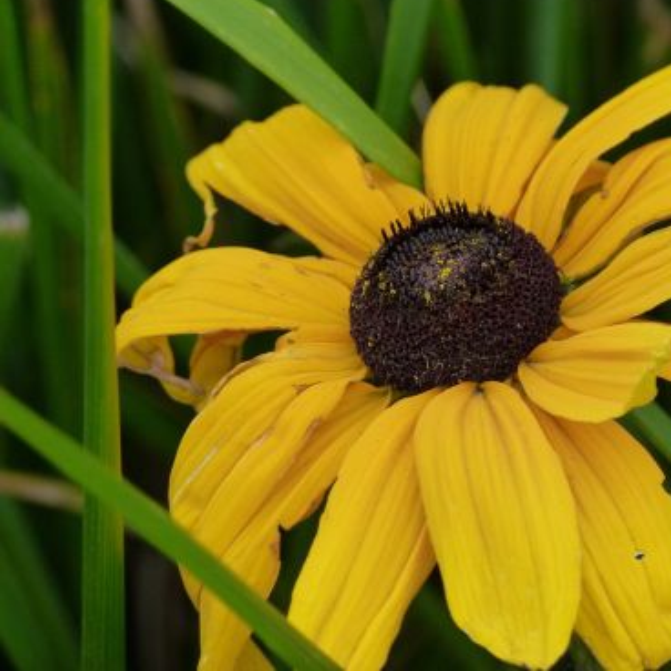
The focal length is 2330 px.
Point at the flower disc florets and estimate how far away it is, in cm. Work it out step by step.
Position in the image: (453, 299)
Endpoints: (352, 336), (553, 263)
Span in pixels = √((553 − 352)² + (336 − 263)²) = 214 px
Physical span ≈ 1.8 cm
Distance from the camera = focal length × physical span ÷ span in pixels = 2330 × 1.8 ÷ 214 = 19.6 cm
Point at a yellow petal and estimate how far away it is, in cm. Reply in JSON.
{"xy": [640, 115], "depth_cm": 20.4}
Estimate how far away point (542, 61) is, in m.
0.243
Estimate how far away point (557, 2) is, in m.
0.242
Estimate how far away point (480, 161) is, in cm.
21.4
